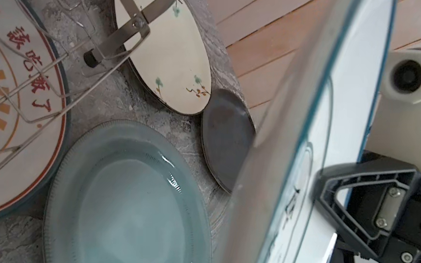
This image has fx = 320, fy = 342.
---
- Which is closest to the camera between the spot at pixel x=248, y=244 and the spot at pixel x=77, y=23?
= spot at pixel x=248, y=244
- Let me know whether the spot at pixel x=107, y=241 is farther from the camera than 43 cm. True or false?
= False.
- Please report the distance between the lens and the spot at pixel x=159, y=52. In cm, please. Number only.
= 44.8
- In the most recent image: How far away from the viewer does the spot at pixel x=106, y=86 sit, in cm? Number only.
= 35.8
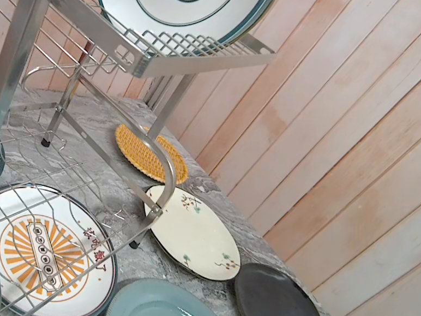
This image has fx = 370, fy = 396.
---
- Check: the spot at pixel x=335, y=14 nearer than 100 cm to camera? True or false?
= True.
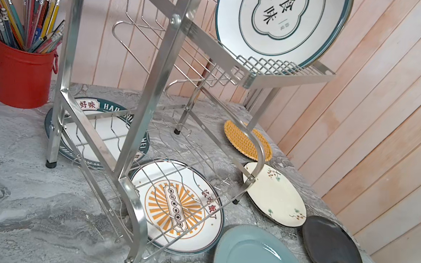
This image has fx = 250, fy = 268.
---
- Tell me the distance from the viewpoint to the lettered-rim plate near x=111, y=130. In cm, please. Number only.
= 53.6
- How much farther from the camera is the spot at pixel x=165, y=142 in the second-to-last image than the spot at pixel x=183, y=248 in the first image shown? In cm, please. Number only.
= 49.4
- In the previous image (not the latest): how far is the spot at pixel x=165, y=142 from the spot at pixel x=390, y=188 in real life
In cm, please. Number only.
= 43.3
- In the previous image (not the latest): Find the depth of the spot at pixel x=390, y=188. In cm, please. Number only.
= 83.0
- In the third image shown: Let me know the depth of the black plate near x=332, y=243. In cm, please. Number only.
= 62.2
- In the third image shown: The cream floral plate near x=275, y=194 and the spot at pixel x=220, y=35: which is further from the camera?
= cream floral plate near x=275, y=194
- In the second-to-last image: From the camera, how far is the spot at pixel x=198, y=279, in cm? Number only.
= 62.1
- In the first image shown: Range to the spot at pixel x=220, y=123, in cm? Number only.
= 53.3
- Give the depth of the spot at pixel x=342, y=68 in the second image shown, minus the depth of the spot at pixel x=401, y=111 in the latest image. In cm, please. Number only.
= 15.3
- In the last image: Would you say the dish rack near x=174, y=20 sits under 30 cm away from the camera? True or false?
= True.
